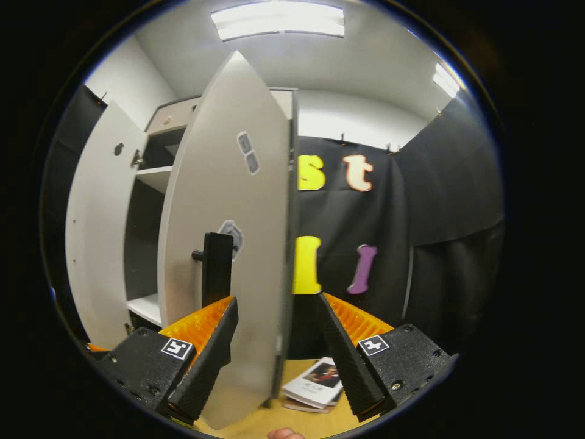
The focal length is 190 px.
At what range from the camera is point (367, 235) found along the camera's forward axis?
820 millimetres

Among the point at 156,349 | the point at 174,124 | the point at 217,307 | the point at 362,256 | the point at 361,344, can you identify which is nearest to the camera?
the point at 156,349

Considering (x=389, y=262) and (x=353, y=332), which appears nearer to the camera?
(x=353, y=332)

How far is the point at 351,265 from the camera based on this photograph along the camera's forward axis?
0.796m

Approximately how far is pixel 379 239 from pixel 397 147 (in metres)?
0.650

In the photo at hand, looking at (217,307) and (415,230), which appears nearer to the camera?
(217,307)

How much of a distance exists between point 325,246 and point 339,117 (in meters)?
0.824

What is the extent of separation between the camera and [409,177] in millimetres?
840

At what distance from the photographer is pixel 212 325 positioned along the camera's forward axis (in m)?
0.090

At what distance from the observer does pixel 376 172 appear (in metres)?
0.863

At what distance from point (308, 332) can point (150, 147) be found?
1.121 m

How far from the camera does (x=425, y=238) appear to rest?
72.9 cm

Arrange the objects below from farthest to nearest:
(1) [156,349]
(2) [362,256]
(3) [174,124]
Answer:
(2) [362,256] → (3) [174,124] → (1) [156,349]

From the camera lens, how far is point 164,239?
119mm

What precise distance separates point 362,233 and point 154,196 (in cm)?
89.9

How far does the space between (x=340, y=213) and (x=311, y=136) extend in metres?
0.460

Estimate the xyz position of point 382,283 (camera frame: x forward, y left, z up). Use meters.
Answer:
(0.799, -0.471, -0.354)

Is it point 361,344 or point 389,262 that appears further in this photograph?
point 389,262

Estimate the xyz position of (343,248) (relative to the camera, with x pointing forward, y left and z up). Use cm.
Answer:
(80.0, -23.1, -14.3)

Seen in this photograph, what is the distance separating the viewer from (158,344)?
1.90 inches

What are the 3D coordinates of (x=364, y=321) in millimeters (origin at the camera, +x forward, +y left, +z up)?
(94, -50, -73)

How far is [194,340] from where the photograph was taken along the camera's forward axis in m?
0.069

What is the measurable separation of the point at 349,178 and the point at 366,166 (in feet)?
0.476
